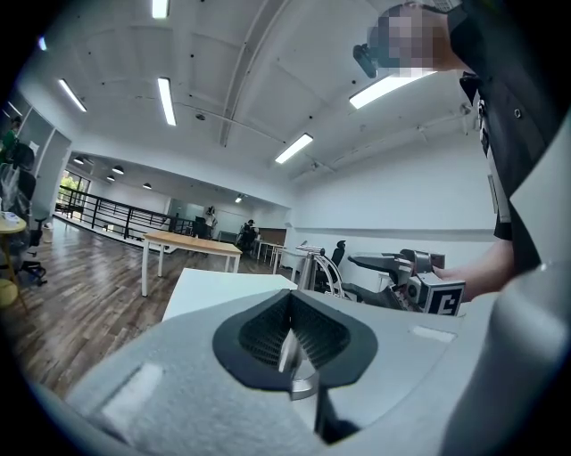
(1) What's the z-distance of the point at x=238, y=104 from the camera?
a: 6.7 feet b: 4.1 feet
Solution: a: 6.7 feet
(2) Camera distance of the point at x=343, y=200?
a: 58.2 feet b: 9.6 feet c: 31.9 feet d: 17.5 feet
Solution: b: 9.6 feet
(3) Which lies at a shorter distance from the camera: the point at x=249, y=192 or the point at x=380, y=149?
a: the point at x=380, y=149 b: the point at x=249, y=192
Solution: a: the point at x=380, y=149
(4) How far is the point at x=304, y=109 from where the picture was taken?
a: 11.4 feet b: 33.8 feet c: 6.6 feet d: 19.6 feet
Solution: c: 6.6 feet
